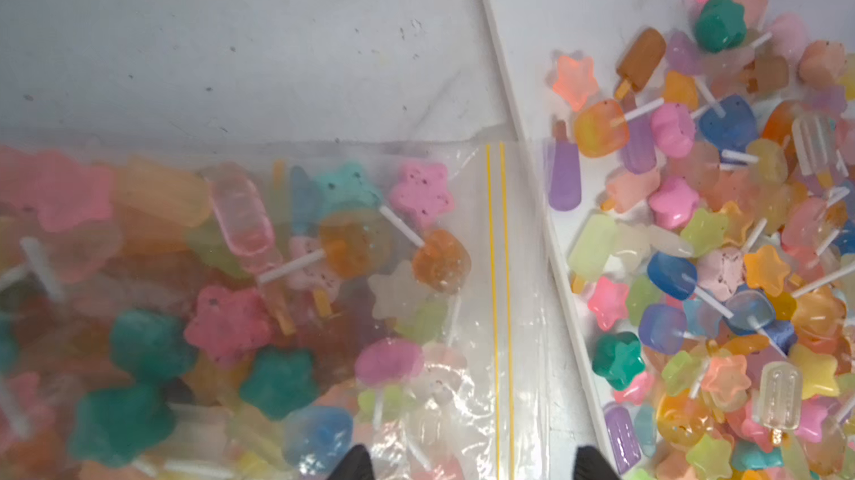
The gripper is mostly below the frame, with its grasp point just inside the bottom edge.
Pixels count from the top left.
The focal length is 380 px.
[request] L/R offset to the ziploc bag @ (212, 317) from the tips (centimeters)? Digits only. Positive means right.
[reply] -8.2
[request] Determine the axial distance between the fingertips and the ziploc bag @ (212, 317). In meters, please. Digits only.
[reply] 0.033
